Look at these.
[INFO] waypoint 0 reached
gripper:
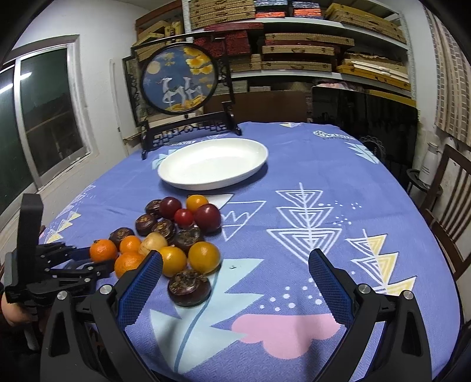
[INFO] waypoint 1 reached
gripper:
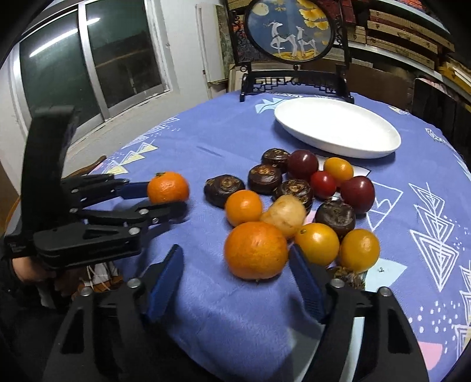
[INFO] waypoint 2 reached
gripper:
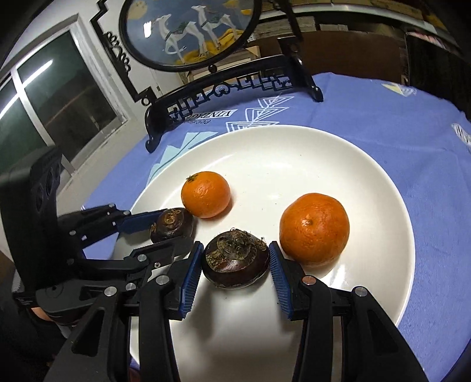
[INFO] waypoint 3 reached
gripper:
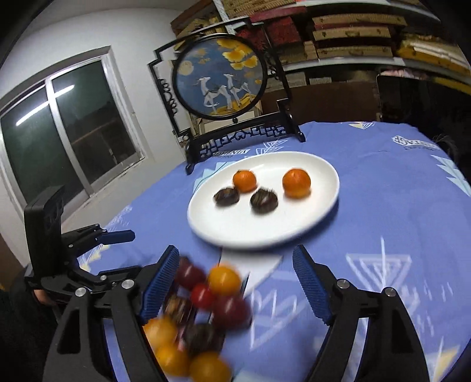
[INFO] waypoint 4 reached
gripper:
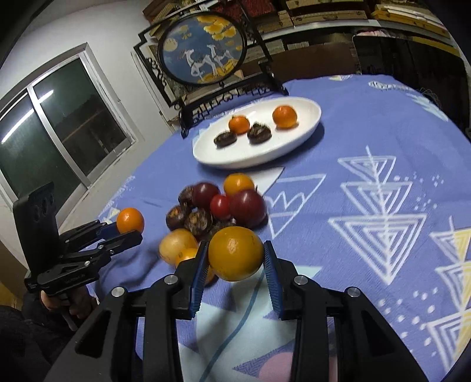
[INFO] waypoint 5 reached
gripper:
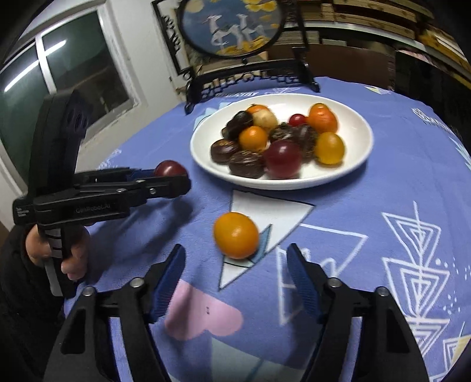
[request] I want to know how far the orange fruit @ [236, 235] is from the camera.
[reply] 131 mm
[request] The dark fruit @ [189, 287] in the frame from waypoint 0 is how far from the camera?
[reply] 156 mm
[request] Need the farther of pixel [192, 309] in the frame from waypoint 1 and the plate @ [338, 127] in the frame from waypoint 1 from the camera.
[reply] the plate @ [338, 127] in the frame from waypoint 1
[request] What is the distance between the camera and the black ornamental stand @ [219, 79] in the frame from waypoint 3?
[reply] 480 mm
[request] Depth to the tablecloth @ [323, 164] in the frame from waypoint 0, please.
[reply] 389 mm
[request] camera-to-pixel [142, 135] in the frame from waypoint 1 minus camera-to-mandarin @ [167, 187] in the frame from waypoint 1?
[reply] 240 mm
